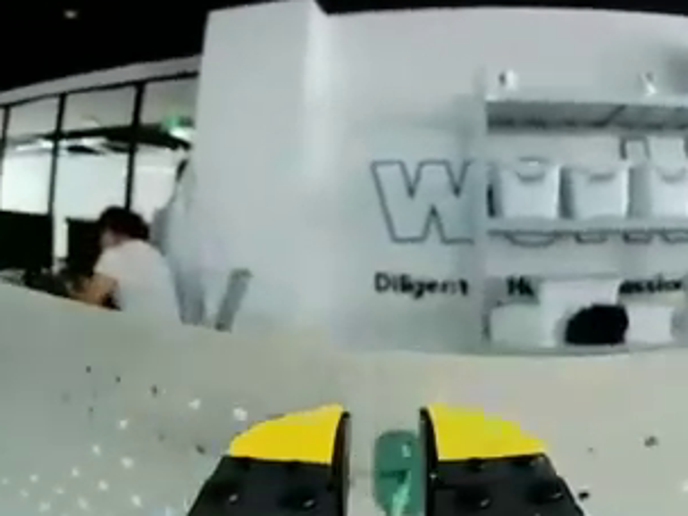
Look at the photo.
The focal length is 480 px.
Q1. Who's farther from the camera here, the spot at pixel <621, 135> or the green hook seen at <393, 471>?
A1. It would be the spot at pixel <621, 135>.

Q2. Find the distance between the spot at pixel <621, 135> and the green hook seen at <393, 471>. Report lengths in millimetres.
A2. 2712 mm

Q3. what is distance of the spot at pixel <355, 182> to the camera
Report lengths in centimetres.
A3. Around 278.0 cm.

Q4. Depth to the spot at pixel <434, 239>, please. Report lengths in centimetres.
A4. It's roughly 266.3 cm from the lens.

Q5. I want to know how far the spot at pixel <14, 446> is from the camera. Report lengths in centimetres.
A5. Depth: 28.1 cm.

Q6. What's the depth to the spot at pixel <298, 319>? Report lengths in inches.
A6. I'd estimate 104.0 in.

